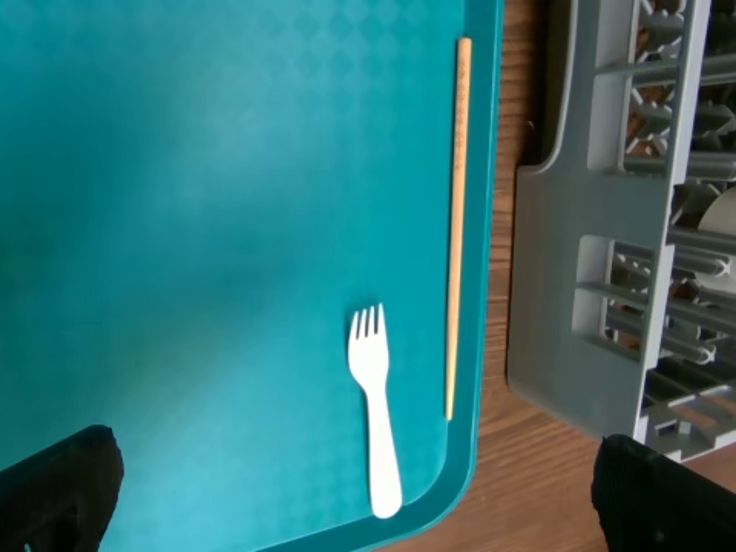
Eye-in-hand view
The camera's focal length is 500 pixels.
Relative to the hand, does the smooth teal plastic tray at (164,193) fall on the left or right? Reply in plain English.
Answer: To bring the tool in line with the smooth teal plastic tray at (164,193), nudge it left.
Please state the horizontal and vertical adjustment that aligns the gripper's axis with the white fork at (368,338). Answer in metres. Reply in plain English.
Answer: Aligning the claw with the white fork at (368,338) in the gripper's own frame takes 0.006 m to the right and 0.092 m down.
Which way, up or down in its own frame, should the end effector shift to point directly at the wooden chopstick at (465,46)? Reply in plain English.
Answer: To aim directly at the wooden chopstick at (465,46), the end effector must shift, in its own frame, up.
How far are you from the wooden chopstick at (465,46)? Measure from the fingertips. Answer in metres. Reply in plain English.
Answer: Straight-line range from the fingertips to the wooden chopstick at (465,46): 0.249 m.
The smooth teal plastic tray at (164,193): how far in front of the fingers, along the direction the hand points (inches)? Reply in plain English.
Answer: The gripper's remaining advance to be level with the smooth teal plastic tray at (164,193) is 6.5 in.
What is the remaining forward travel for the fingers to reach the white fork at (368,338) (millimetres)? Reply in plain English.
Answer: The forward distance from the fingertips along the approach axis to the white fork at (368,338) is 183 mm.
